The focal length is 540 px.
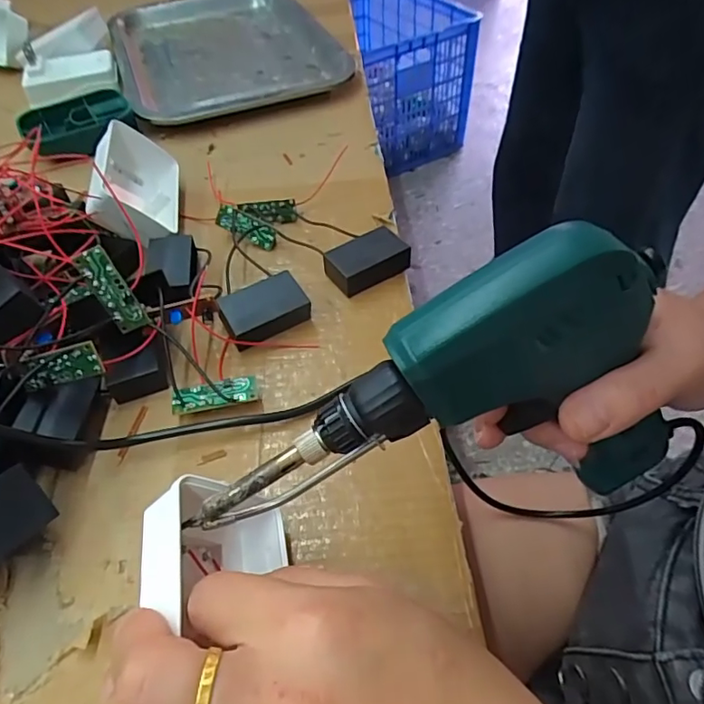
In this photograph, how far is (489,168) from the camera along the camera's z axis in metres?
1.968

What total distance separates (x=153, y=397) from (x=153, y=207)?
172 millimetres

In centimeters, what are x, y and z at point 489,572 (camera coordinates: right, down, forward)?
(9.4, 15.2, 37.3)

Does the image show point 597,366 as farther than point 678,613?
No

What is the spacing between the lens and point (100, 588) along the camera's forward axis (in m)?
0.227

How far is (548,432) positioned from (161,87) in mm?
511

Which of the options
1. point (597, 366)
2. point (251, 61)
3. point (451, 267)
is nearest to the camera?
point (597, 366)

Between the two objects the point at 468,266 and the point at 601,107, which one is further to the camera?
the point at 468,266

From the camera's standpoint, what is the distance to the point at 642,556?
339mm

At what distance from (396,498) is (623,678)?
17.2cm

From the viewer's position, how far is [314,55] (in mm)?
574

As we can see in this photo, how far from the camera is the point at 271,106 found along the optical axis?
1.610ft

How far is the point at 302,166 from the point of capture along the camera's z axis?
0.440 m

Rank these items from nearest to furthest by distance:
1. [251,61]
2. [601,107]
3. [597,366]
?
[597,366], [251,61], [601,107]

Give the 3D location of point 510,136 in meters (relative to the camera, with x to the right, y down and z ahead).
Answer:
(0.291, -0.396, 1.012)

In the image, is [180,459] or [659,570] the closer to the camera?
[180,459]

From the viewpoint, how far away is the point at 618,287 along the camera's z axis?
181 millimetres

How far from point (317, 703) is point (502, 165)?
1092mm

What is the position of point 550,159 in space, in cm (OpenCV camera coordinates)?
(39.4, -38.2, 109.7)

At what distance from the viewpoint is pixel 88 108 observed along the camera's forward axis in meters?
0.473

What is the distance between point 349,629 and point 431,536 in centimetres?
9.7

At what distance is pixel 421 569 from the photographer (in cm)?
22.6

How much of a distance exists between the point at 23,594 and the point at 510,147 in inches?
41.29
